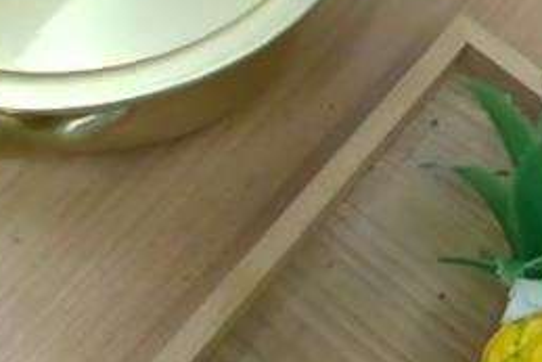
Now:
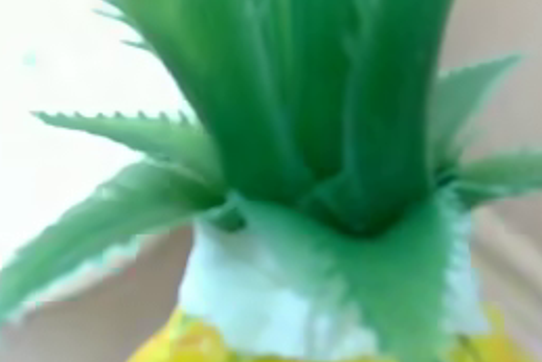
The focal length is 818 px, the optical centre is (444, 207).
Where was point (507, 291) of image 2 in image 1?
out of view
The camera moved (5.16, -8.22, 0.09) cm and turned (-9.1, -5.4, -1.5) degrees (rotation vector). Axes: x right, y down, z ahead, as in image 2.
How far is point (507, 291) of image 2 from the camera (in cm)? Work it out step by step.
Same point in image 1: out of view, so can't triangulate
Depth by eye ≈ 26.2 cm
